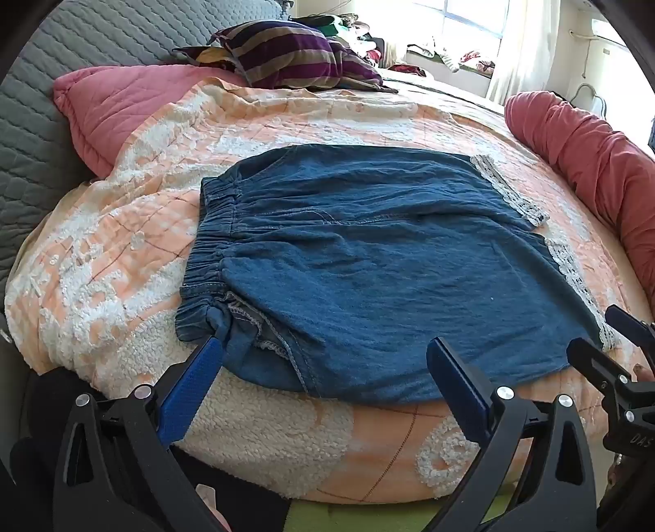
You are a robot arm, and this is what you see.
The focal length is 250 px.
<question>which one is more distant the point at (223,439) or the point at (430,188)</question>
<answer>the point at (430,188)</answer>
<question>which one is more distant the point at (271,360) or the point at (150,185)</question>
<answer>the point at (150,185)</answer>
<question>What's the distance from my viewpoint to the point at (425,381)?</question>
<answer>approximately 144mm</answer>
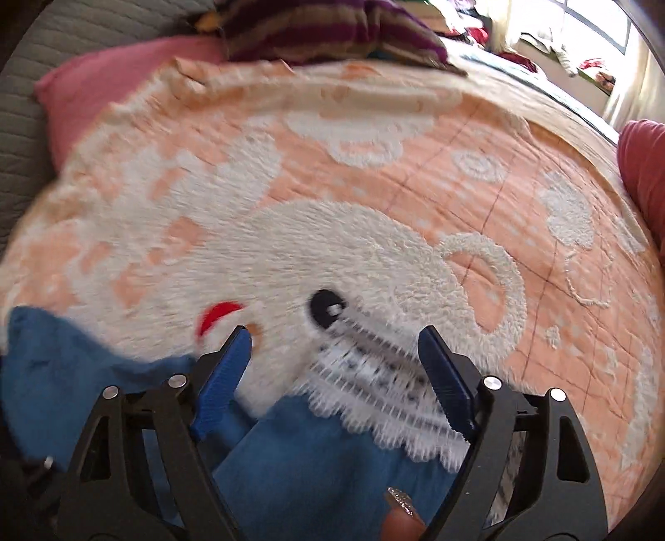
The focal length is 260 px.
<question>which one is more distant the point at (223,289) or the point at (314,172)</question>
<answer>the point at (314,172)</answer>
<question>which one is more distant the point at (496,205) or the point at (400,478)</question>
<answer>the point at (496,205)</answer>
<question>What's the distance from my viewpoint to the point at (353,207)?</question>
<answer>approximately 208mm</answer>
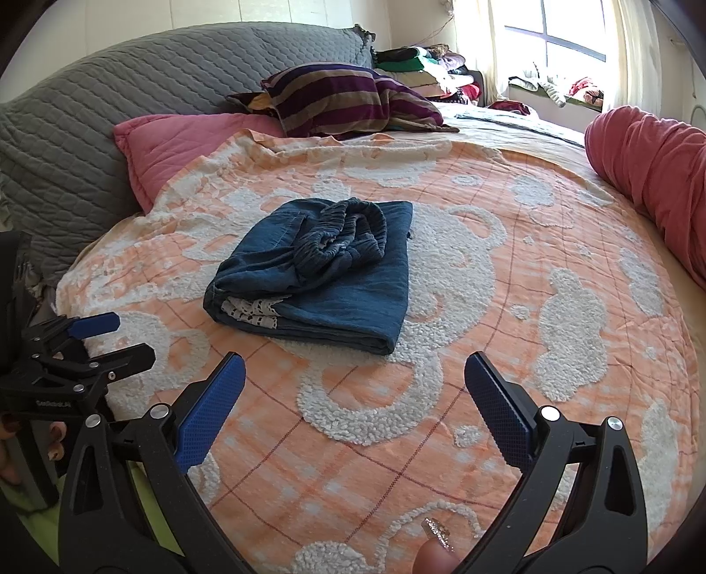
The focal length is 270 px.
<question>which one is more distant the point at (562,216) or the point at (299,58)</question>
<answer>the point at (299,58)</answer>
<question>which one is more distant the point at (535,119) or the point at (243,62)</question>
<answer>the point at (535,119)</answer>
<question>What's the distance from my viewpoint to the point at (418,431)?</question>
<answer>approximately 157mm</answer>
